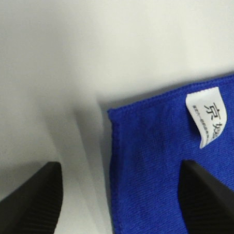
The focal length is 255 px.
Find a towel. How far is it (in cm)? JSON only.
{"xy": [161, 171], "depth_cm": 14.8}
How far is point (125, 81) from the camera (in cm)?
14.0
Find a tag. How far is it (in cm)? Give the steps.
Pixel: (206, 116)
Edges: (200, 90), (216, 137)
Apparent size = sqrt((216 - 200)^2 + (137 - 90)^2) = 50 px
Real size: about 3.0 cm
Depth = focal length * real size / apparent size = 255 * 3.0 / 50 = 15.3 cm
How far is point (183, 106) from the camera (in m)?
0.152
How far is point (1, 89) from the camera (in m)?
0.116
